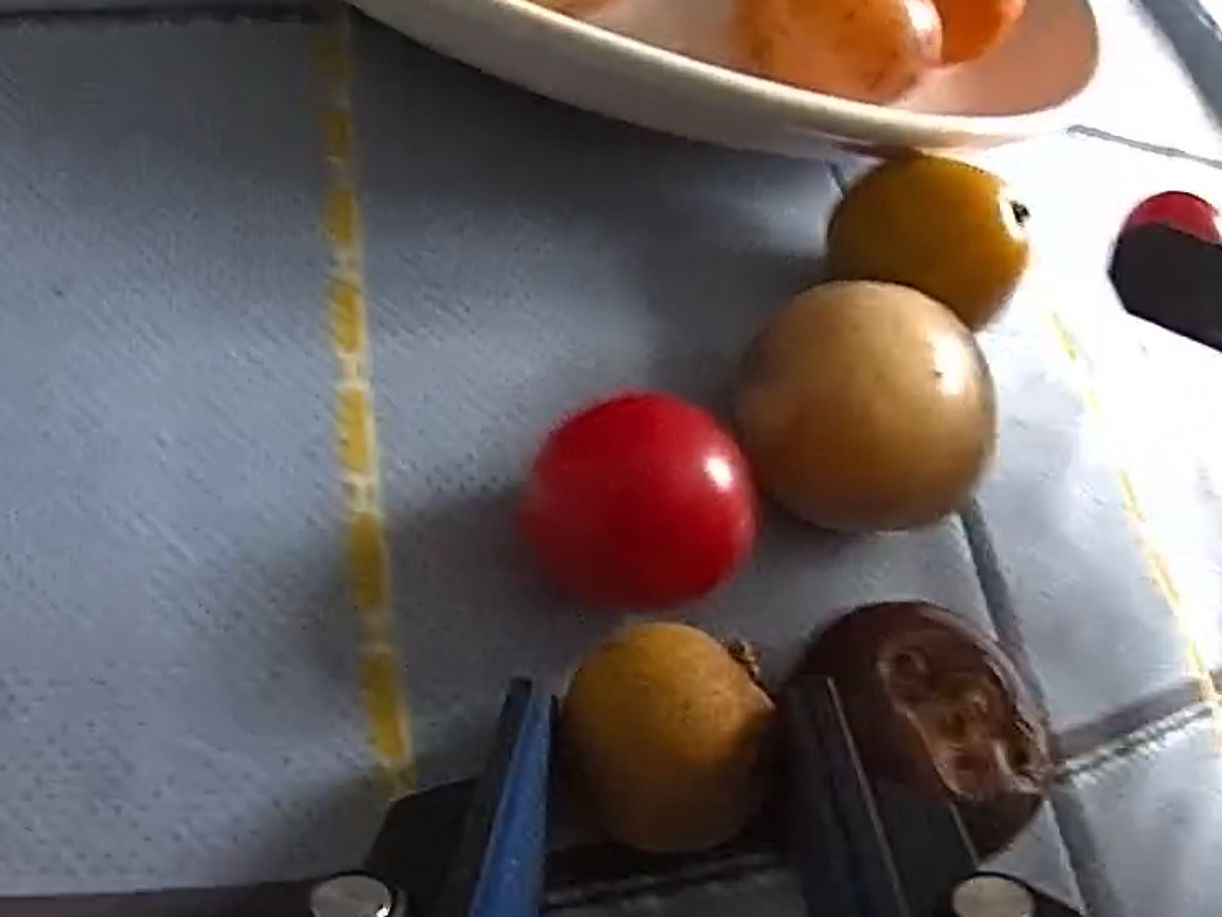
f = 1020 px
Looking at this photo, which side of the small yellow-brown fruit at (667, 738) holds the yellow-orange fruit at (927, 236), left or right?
Right

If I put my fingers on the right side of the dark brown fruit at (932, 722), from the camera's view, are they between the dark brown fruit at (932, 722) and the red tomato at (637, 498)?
No

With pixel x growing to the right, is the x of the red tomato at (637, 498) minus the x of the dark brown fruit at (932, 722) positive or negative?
Negative

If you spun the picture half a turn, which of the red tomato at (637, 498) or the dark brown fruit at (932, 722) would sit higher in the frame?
The dark brown fruit

